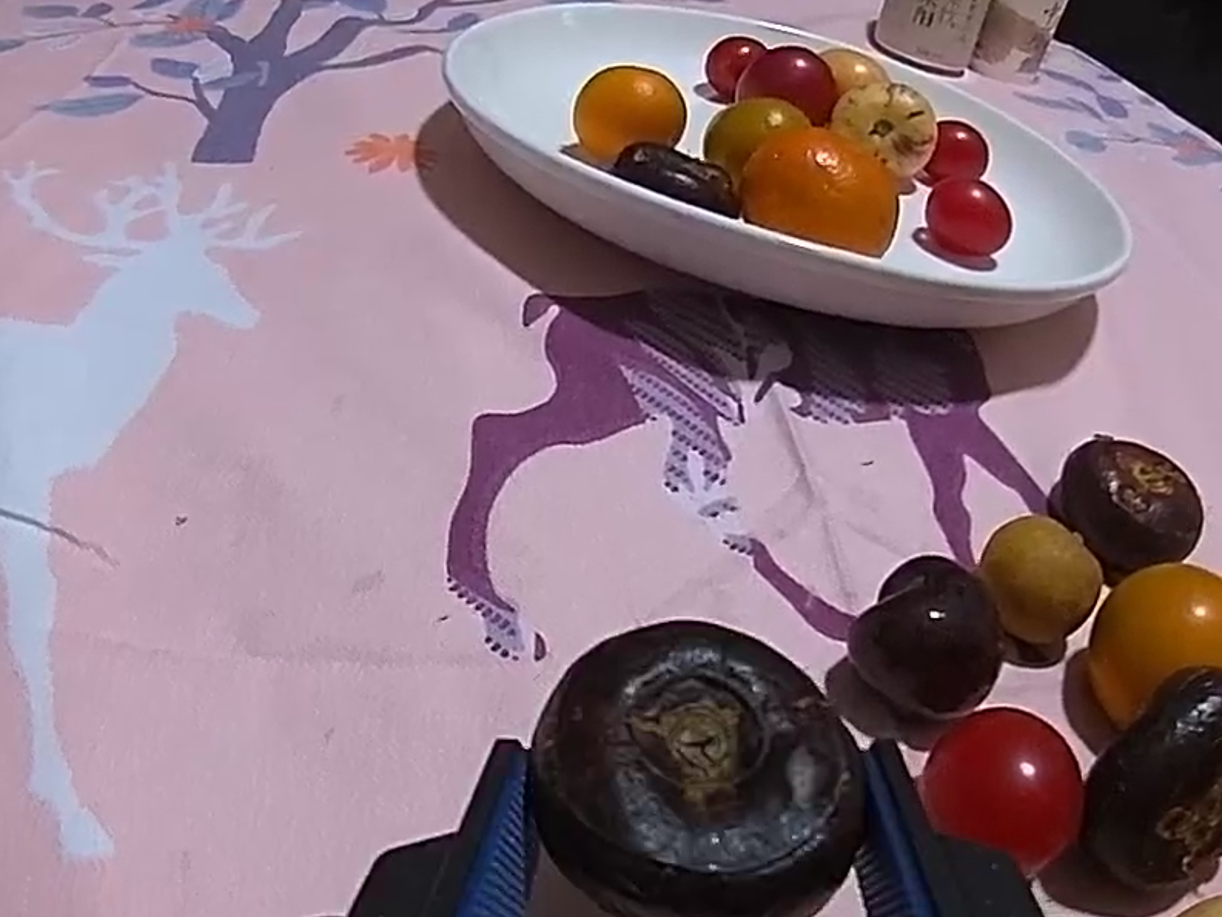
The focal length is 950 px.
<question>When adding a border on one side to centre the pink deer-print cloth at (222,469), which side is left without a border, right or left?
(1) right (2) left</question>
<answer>(1)</answer>
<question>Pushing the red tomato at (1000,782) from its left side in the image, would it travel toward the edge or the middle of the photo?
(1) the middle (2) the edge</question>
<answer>(2)</answer>
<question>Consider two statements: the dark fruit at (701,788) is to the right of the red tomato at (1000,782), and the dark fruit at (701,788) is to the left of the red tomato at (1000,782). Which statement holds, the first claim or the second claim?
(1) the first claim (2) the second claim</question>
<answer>(2)</answer>
